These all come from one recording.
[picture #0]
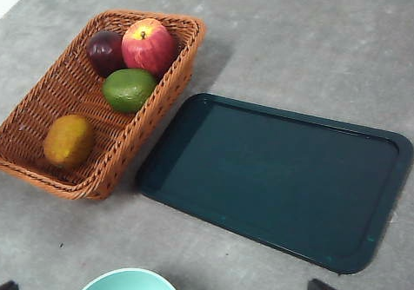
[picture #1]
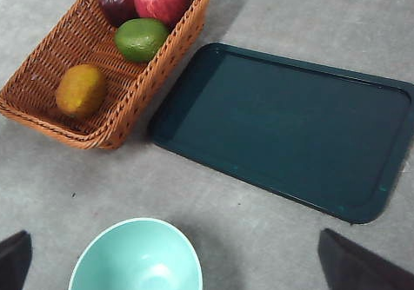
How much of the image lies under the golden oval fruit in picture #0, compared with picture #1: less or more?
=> less
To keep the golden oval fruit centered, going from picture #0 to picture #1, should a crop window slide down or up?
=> up
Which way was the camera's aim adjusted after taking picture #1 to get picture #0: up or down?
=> up
